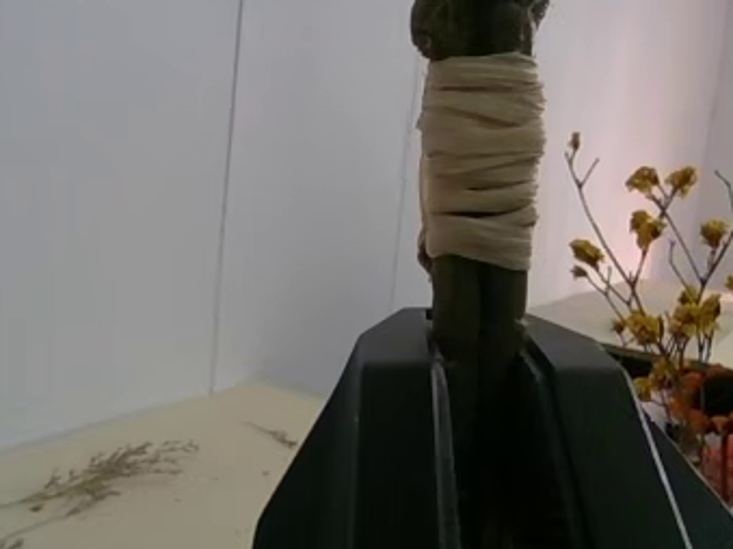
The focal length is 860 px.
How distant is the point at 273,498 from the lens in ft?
0.230

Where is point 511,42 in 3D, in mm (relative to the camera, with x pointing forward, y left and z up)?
(79, -14, 22)

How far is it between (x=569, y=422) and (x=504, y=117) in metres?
0.028

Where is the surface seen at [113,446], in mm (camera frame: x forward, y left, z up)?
(772, 226, -154)

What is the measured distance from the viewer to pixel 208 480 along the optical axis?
0.722m

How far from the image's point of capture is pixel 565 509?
63mm

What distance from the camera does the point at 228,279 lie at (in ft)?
3.077

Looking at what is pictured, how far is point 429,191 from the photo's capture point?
0.085m

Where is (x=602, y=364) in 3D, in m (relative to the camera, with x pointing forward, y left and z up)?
(0.077, -0.022, -0.008)

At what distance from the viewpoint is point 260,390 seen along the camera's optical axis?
101.1cm

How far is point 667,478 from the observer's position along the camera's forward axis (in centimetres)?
6.5

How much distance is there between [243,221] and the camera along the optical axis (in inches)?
37.13

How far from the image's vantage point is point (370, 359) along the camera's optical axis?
8.0cm
